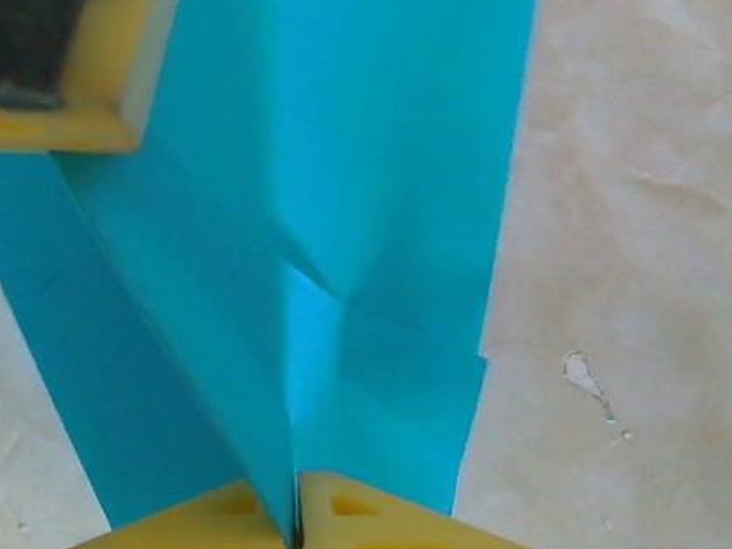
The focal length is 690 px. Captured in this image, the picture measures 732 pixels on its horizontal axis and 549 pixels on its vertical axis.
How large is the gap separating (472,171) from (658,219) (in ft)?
0.148

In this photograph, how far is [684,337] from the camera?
0.497ft

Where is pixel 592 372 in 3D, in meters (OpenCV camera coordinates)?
(0.045, 0.020, 0.144)

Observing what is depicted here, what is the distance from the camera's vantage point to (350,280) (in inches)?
4.90

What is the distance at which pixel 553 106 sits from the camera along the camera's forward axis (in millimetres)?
151

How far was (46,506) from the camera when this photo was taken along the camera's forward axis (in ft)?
0.368

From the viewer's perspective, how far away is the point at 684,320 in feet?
0.499

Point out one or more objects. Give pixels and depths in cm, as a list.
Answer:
- paper plane (346,153): 12.9 cm

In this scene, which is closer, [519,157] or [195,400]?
[195,400]

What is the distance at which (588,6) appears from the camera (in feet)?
0.514

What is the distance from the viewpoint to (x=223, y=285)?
0.118 m

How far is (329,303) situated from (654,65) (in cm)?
9.6

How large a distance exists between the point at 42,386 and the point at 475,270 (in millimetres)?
84

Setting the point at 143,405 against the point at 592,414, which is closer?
the point at 143,405

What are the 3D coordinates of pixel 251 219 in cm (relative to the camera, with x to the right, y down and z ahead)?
(-2.1, -1.0, 12.2)

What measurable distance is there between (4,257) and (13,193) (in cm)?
1.2

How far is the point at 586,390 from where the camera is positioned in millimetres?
143

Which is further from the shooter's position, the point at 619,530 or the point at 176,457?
the point at 619,530
